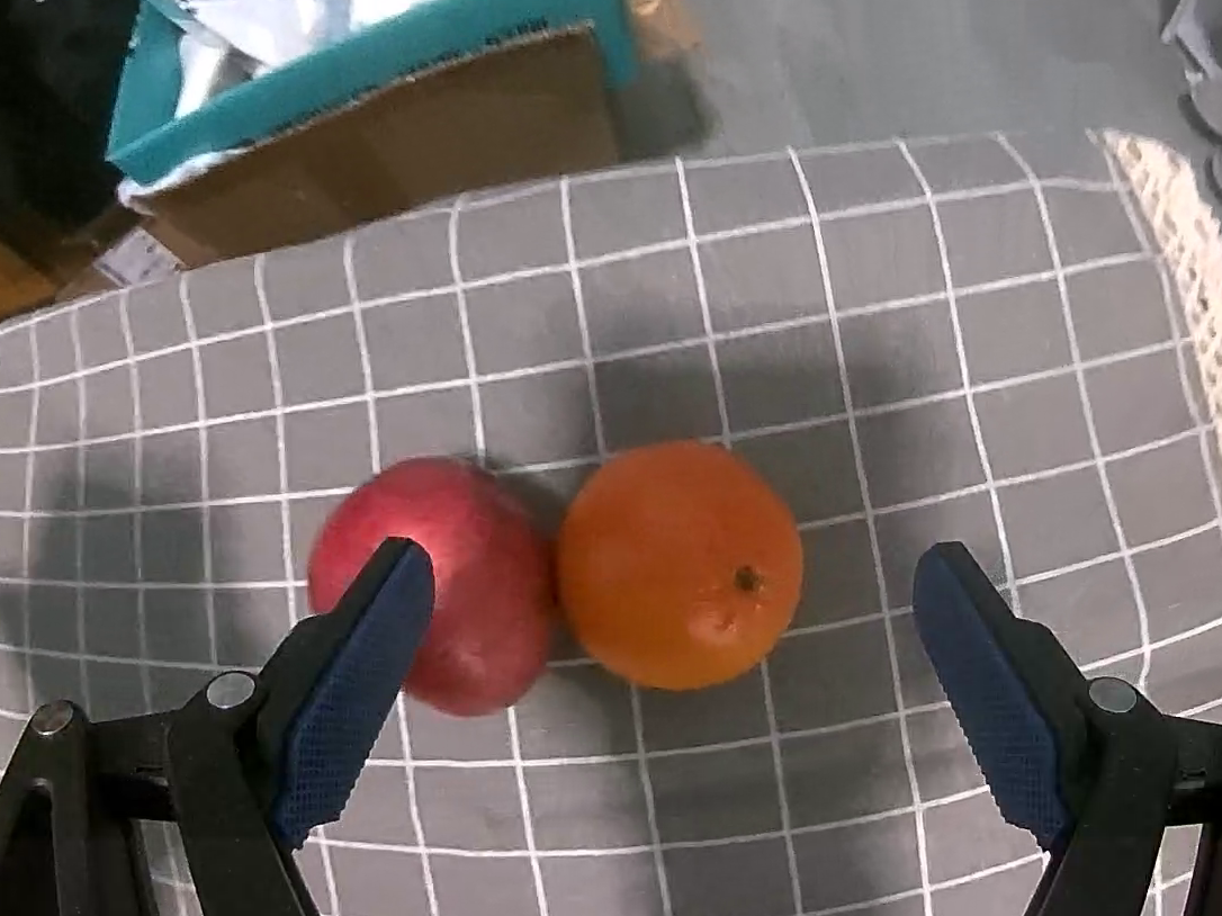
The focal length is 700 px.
How far is the orange @ x=681, y=553 from where the picture was taken (cm)? Answer: Roughly 16 cm.
In this image, is the orange @ x=681, y=553 narrower than 2.9 cm? Answer: No.
